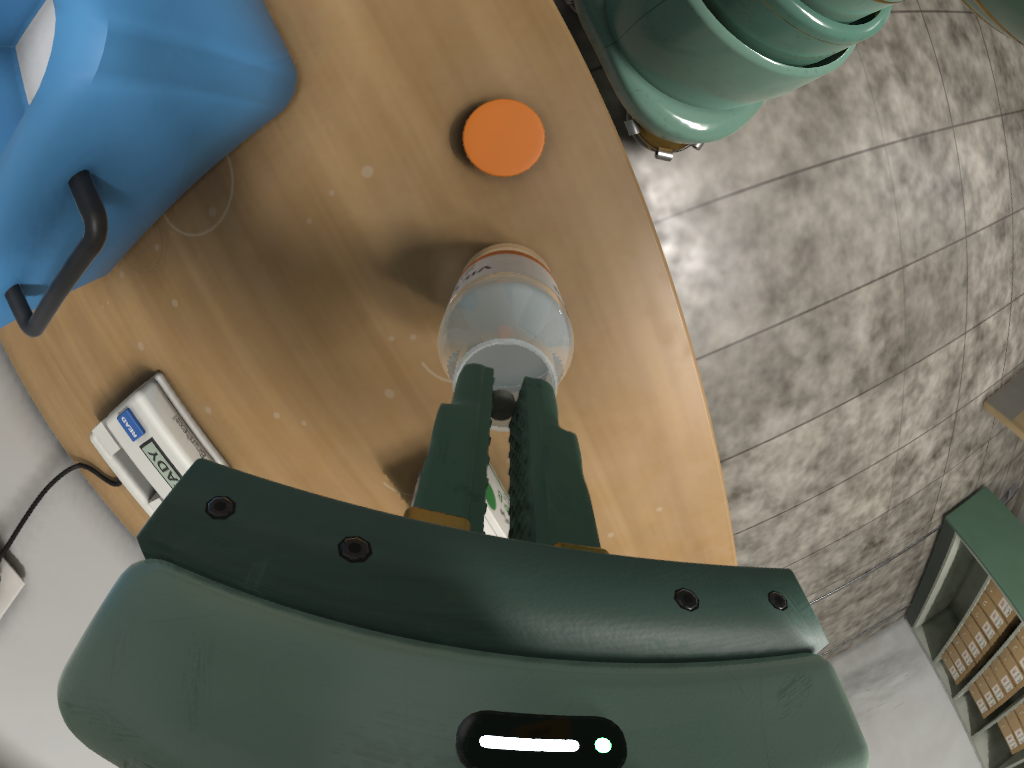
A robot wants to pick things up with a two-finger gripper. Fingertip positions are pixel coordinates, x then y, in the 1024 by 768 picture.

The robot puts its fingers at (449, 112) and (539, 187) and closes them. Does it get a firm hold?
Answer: Yes

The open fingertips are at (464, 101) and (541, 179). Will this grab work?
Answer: Yes

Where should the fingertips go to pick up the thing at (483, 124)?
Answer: [[446, 148], [562, 131]]

